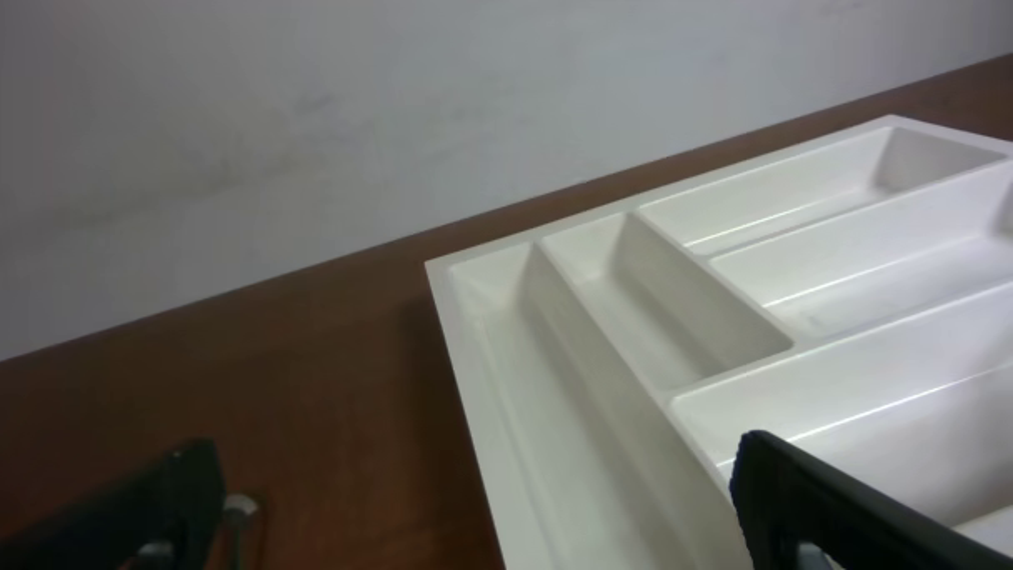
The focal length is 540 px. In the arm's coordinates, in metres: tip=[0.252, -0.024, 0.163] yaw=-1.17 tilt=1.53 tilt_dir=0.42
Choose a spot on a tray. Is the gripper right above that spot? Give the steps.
Tray: pixel (782, 350)
Where the gripper would land: below the picture
Error right in the picture: about 0.132 m
Error up in the picture: about 0.162 m
Picture right, in the arm's axes = (cos(yaw), sin(yaw)) = (cos(-1.17), sin(-1.17)) = (0.390, -0.921)
Picture up, in the arm's axes = (-sin(yaw), cos(yaw)) = (0.921, 0.390)
Move = error right * picture right + error up * picture up = 0.132 * (0.390, -0.921) + 0.162 * (0.921, 0.390) = (0.201, -0.058) m
Goal = tip + move = (0.252, -0.024) + (0.201, -0.058) = (0.453, -0.082) m
Length of the move = sqrt(0.201^2 + (-0.058)^2) = 0.209 m
Lined up (within 0.02 m)? 0.209 >= 0.02, so no
